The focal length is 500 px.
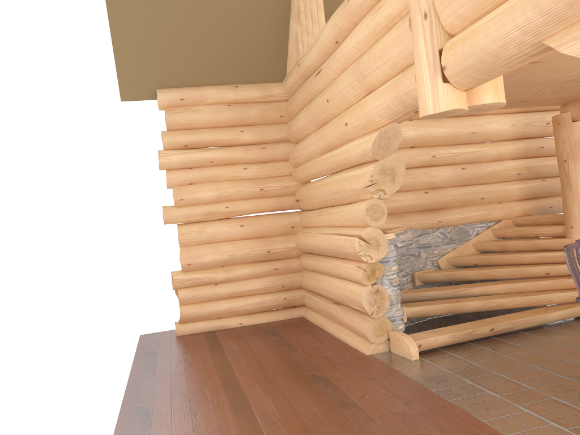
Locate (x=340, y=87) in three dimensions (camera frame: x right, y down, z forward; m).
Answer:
(0.65, -1.65, 6.39)

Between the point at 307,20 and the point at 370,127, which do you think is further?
the point at 307,20

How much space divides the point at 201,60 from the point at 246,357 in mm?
5107

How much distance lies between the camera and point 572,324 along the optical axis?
22.2 feet

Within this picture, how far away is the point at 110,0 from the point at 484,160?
651 cm

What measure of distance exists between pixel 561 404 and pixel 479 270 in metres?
3.38

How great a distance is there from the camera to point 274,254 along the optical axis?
923 cm

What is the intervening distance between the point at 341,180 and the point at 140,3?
4329 millimetres

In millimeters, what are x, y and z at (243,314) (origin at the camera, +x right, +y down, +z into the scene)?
(-843, 1763, 9169)

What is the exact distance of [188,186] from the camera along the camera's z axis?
8966 mm

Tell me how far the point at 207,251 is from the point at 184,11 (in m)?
4.05

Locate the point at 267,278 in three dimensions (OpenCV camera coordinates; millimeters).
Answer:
(-424, 1125, 9281)

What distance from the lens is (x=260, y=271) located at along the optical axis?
920cm

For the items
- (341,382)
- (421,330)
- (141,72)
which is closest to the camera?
(341,382)

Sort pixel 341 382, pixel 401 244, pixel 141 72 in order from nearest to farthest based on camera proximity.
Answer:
pixel 341 382 → pixel 401 244 → pixel 141 72

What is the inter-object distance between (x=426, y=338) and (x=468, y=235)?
8.95 ft

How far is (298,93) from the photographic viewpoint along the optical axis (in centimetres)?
843

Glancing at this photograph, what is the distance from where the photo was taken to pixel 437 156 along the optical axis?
8025 mm

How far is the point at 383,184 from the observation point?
6.17 metres

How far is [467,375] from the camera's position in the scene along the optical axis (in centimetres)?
529

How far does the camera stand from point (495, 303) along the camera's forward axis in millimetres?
6889

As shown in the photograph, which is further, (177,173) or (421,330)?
(177,173)
